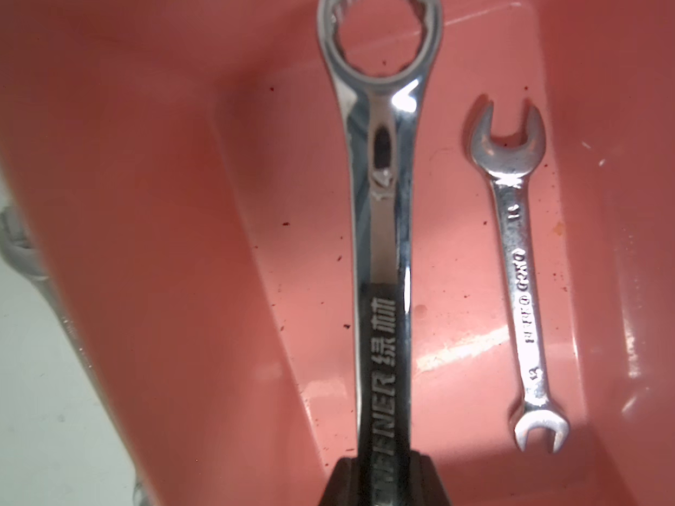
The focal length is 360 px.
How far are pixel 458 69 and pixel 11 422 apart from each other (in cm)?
28.0

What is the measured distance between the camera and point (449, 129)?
143 mm

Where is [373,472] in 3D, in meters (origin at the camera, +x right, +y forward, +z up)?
(0.007, 0.065, -0.038)

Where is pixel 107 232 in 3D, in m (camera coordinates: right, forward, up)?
(-0.059, 0.106, 0.005)

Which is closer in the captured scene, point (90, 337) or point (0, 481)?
point (90, 337)

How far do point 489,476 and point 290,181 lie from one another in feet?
0.54

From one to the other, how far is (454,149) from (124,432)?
0.14 meters

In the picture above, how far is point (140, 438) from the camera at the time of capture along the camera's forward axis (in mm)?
100

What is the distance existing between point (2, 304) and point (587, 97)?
0.27 m

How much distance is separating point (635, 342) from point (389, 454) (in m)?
0.11

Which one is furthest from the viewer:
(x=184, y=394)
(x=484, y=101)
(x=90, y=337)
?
(x=484, y=101)

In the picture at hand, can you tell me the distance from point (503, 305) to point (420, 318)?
1.46 inches

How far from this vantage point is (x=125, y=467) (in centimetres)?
21.4

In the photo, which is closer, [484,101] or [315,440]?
[484,101]

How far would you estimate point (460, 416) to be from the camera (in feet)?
0.55

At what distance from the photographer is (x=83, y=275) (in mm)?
98

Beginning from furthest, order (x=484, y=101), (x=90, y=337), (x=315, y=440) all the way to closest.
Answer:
(x=315, y=440) > (x=484, y=101) > (x=90, y=337)

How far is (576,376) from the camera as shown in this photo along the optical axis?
6.01 inches

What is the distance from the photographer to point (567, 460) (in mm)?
159

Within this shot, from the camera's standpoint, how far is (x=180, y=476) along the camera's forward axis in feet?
0.36

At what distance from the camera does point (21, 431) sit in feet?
0.72

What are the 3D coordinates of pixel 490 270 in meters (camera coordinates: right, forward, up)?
(0.067, 0.151, -0.007)

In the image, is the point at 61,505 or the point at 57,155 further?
the point at 61,505
